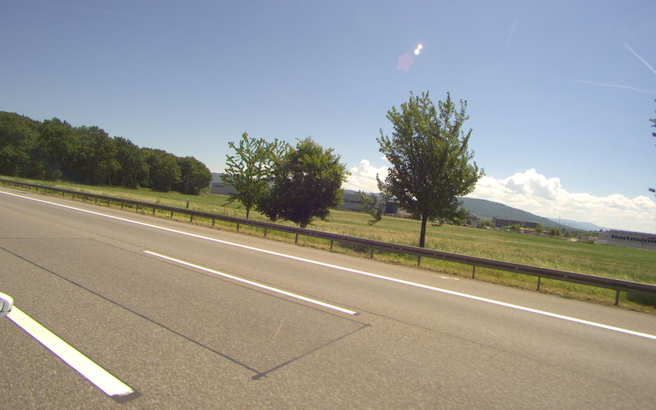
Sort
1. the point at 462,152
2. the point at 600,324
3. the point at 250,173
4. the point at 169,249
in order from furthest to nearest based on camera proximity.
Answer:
the point at 250,173, the point at 462,152, the point at 169,249, the point at 600,324

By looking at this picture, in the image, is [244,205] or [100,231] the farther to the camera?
[244,205]

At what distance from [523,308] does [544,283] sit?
18.4 feet

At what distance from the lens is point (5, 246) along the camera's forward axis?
698 cm

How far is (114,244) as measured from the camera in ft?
29.6

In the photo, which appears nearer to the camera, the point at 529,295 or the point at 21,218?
the point at 529,295

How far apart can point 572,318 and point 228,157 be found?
2147 cm

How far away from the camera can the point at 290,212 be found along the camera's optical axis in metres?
22.8

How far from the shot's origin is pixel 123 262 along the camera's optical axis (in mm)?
6916

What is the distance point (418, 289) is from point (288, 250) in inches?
225

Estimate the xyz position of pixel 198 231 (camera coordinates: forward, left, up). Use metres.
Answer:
(15.62, 6.07, -0.76)

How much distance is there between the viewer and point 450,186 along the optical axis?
17910mm

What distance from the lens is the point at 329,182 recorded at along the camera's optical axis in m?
21.4

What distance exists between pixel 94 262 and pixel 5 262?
1.26m

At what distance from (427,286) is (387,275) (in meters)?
1.20

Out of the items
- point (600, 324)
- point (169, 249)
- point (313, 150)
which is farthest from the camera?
point (313, 150)

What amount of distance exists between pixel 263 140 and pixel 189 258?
1777 cm

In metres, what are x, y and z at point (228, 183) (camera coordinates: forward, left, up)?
(25.11, 7.50, 2.21)

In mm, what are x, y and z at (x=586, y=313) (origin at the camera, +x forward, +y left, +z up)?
(7881, -6005, -2240)

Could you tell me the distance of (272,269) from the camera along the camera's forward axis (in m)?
8.33

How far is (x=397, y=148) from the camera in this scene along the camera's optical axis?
63.8ft

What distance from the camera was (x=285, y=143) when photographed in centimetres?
2530

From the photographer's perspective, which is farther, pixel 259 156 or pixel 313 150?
pixel 259 156
